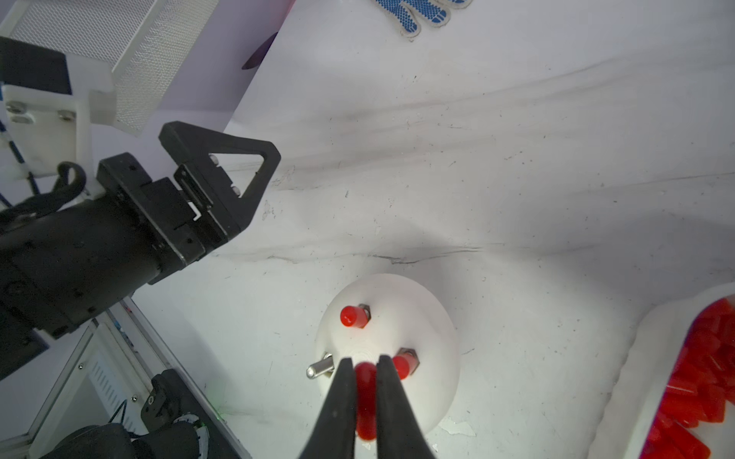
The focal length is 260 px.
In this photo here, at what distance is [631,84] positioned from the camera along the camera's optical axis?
0.257m

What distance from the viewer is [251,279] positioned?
363mm

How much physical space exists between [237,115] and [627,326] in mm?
573

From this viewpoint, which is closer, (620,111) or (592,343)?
(592,343)

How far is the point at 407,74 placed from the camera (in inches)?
13.95

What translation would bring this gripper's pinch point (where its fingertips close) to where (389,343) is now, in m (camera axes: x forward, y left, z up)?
(0.073, -0.017, -0.022)

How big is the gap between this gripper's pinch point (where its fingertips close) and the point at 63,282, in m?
0.149

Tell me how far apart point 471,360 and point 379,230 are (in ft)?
0.515

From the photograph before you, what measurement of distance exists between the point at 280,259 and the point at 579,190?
34.9 cm

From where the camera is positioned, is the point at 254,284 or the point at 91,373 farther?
the point at 91,373

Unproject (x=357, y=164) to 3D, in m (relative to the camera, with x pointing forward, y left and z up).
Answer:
(0.348, 0.007, 0.075)

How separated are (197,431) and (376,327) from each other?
30.7 cm

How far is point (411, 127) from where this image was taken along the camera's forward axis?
333 millimetres

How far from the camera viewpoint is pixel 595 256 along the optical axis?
0.234 metres

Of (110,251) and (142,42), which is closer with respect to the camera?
(110,251)

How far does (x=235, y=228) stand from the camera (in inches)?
6.08

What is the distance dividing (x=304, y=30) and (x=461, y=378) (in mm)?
539

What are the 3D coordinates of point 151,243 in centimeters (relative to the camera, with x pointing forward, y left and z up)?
(15.5, 12.8, -1.1)

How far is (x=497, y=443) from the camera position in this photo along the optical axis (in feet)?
0.742

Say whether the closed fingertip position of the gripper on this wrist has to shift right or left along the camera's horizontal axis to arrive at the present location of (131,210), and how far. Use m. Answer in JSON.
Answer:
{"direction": "left", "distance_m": 0.135}

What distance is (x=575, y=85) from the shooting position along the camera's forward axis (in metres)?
0.275

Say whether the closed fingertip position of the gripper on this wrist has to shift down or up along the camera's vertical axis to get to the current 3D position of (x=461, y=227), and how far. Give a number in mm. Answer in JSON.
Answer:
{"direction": "up", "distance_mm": 47}

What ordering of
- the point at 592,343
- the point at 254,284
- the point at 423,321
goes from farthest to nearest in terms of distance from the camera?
the point at 254,284, the point at 592,343, the point at 423,321

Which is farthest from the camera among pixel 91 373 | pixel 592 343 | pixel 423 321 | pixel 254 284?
pixel 91 373

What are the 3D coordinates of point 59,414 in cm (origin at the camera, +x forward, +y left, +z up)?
(42.9, 50.6, -29.7)

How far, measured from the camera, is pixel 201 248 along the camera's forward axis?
0.503 feet

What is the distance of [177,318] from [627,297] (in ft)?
1.792
